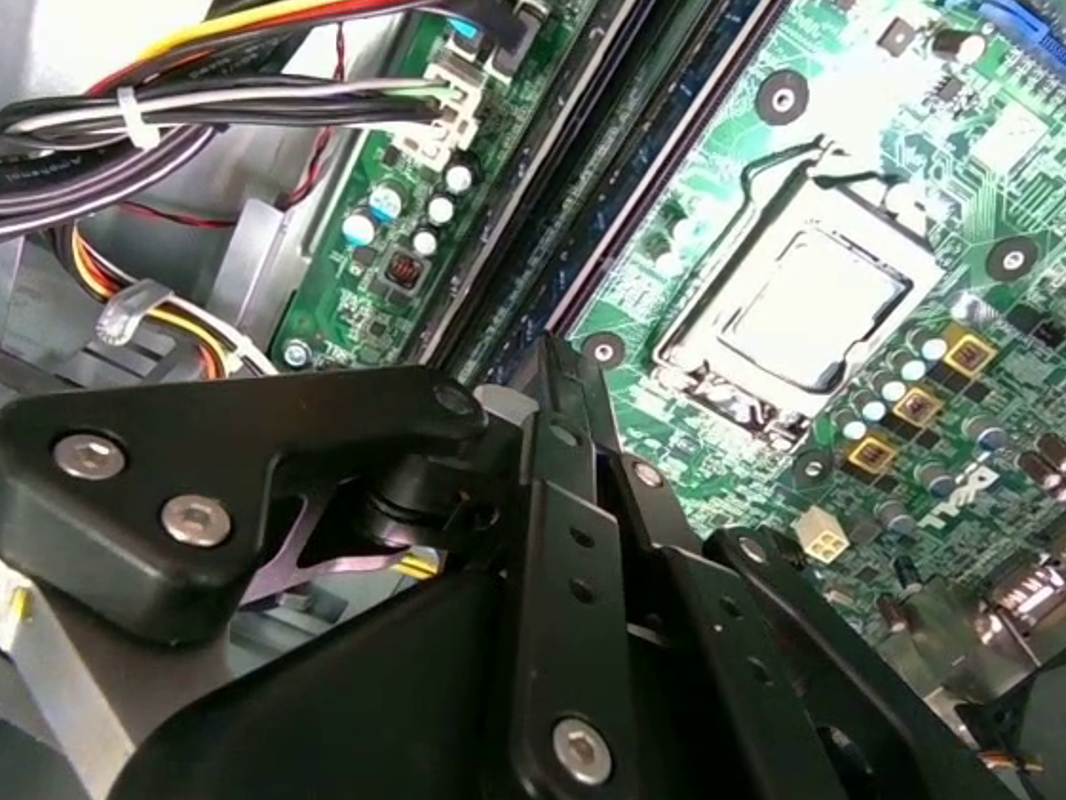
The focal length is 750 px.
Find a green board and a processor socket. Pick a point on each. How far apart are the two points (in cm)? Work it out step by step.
Green board: pixel (1032, 181), depth ≈ 18.0 cm
Processor socket: pixel (821, 276), depth ≈ 18.9 cm
Offset in the image plane ≈ 5.2 cm
Depth offset = 18.9 − 18.0 = 0.9 cm
Distance = √(offset in the image plane² + depth offset²) = √(5.2² + 0.9²) = 5.3 cm
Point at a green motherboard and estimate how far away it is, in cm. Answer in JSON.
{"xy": [924, 173], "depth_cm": 18.0}
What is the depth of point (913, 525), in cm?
22.7
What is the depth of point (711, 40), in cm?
15.7
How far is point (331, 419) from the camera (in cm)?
9.7
